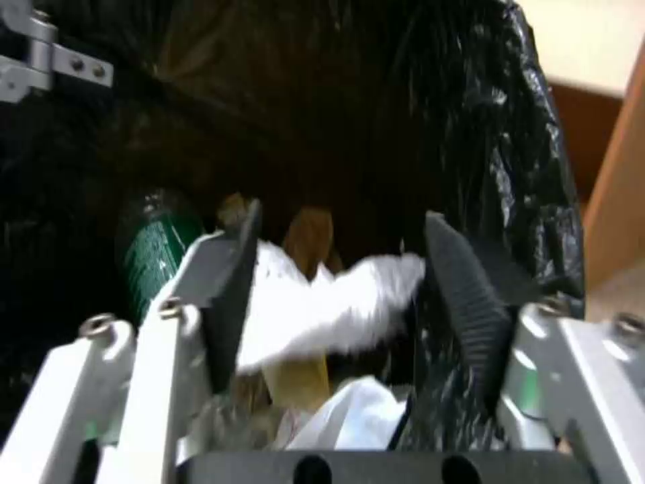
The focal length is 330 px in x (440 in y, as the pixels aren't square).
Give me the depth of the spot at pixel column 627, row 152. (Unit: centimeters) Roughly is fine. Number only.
47
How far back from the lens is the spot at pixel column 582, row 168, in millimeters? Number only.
609
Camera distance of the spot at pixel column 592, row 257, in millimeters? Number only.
532
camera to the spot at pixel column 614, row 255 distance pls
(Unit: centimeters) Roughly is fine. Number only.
56
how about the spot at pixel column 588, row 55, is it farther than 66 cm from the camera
No.
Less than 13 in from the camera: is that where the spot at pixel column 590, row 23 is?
No.
